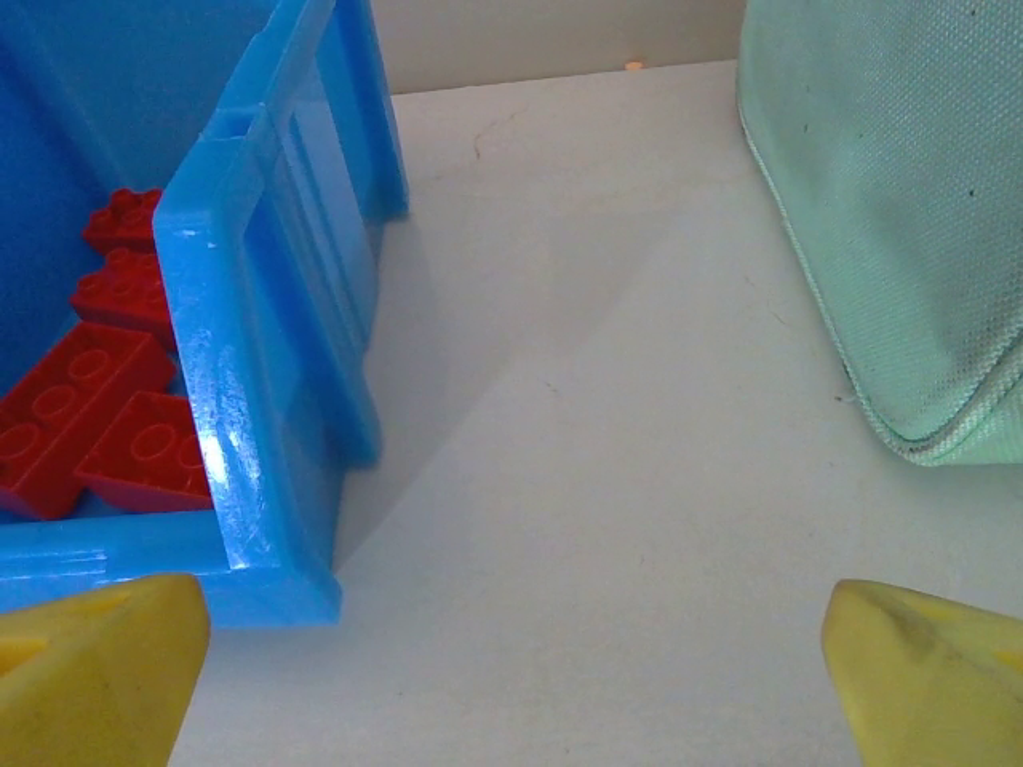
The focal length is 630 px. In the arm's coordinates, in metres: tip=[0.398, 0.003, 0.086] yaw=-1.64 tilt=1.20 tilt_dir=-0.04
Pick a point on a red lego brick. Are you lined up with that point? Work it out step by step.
Red lego brick: pixel (144, 467)
Spot straight below the gripper: (538, 730)
Gap right in the image ≈ -0.111 m
Gap up in the image ≈ 0.064 m
Image right, in the arm's axes = (cos(yaw), sin(yaw)) = (cos(-1.64), sin(-1.64)) = (-0.069, -0.998)
Image up, in the arm's axes = (-sin(yaw), cos(yaw)) = (0.998, -0.069)
Move = gap right * image right + gap up * image up = -0.111 * (-0.069, -0.998) + 0.064 * (0.998, -0.069) = (0.072, 0.106) m
Goal = tip + move = (0.398, 0.003) + (0.072, 0.106) = (0.470, 0.109) m
Length of the move = sqrt(0.072^2 + 0.106^2) = 0.128 m
Lined up (within 0.02 m)? 0.128 >= 0.02, so no
